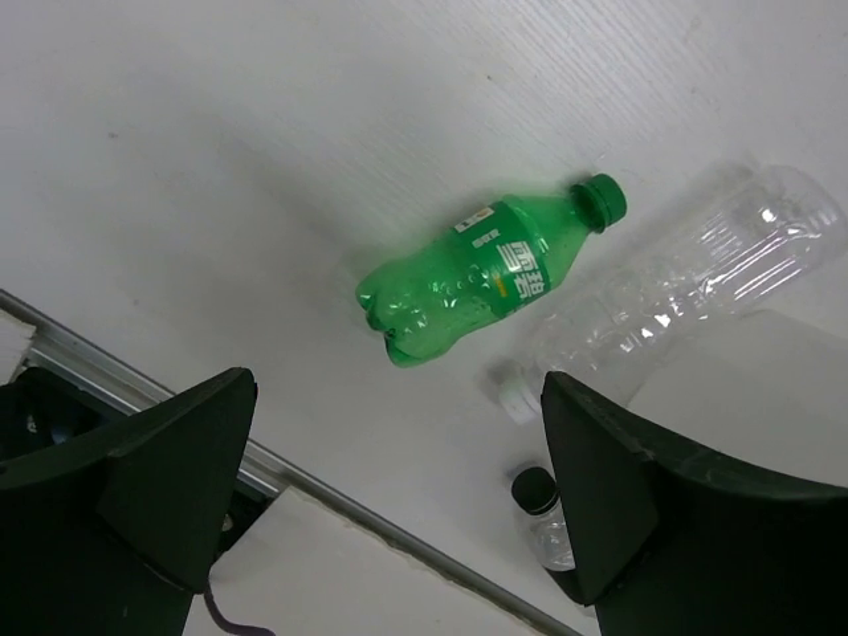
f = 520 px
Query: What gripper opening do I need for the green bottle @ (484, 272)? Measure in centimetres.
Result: Approx. 5.8 cm
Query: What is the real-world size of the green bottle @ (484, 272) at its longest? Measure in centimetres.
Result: Approx. 15.9 cm
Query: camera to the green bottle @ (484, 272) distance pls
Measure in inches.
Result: Approx. 10.9 in
